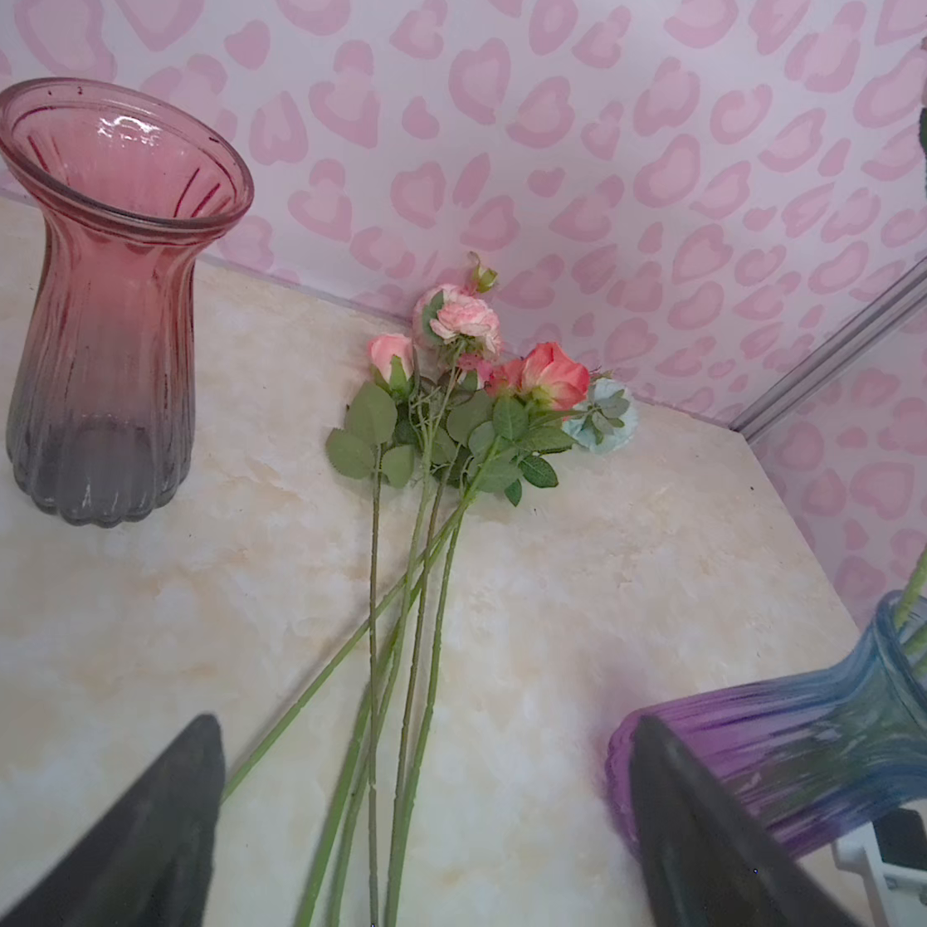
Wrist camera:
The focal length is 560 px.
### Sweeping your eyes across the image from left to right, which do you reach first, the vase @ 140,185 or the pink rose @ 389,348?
the vase

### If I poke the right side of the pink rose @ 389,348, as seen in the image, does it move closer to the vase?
yes

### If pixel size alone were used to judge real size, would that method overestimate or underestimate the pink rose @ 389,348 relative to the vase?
underestimate

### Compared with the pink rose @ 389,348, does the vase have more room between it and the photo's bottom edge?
yes

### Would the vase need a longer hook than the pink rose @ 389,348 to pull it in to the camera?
no

